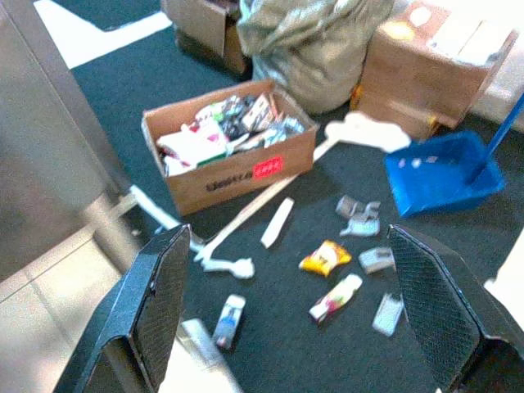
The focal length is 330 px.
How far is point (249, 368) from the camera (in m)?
0.759
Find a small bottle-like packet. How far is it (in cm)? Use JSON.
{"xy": [335, 297], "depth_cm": 82.5}
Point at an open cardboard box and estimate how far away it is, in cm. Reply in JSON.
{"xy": [233, 168], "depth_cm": 96.6}
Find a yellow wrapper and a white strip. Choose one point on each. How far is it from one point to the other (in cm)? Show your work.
Yellow wrapper: at (325, 258), depth ≈ 87.0 cm
White strip: at (277, 222), depth ≈ 96.6 cm
Offset in the image plane ≈ 14.8 cm
Depth offset = 96.6 - 87.0 = 9.6 cm
Distance = √(offset in the image plane² + depth offset²) = √(14.8² + 9.6²) = 17.6 cm
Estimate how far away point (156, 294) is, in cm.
8.0
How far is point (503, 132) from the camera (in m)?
0.894
